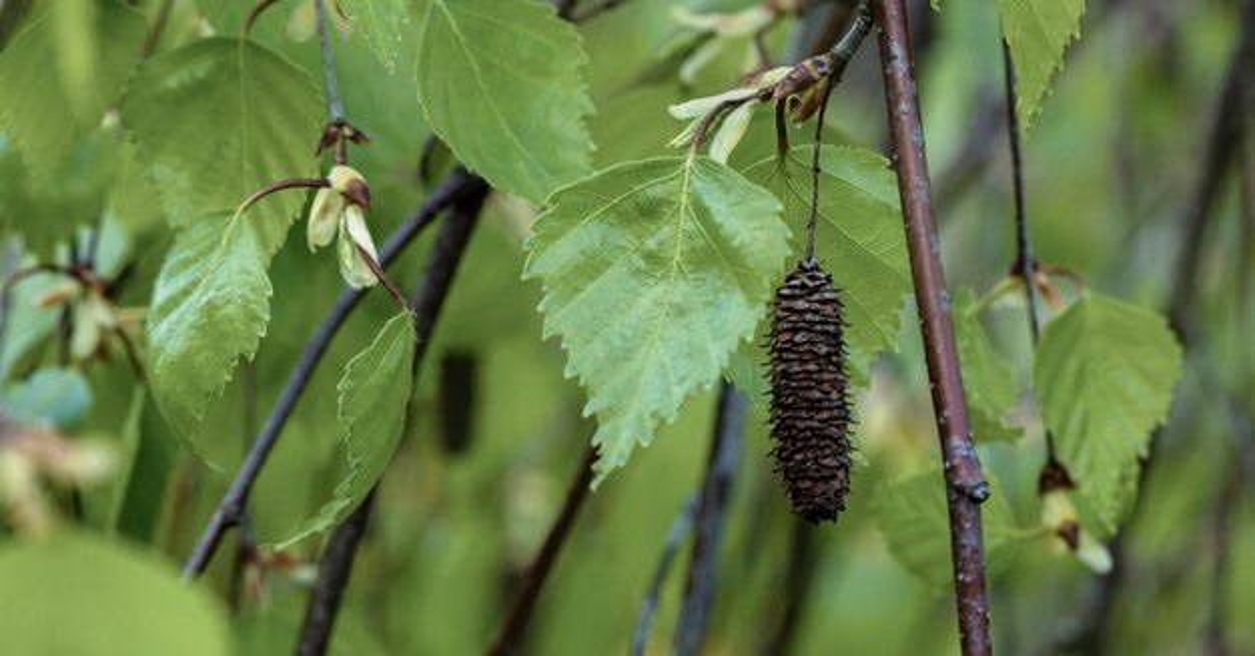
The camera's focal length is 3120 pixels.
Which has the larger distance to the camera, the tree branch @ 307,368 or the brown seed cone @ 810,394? the tree branch
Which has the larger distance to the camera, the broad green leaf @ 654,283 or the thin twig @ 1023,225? the thin twig
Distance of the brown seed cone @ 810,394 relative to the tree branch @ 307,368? about 9.5 cm
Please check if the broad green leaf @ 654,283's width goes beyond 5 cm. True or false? false
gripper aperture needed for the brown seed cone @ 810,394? about 0.8 cm
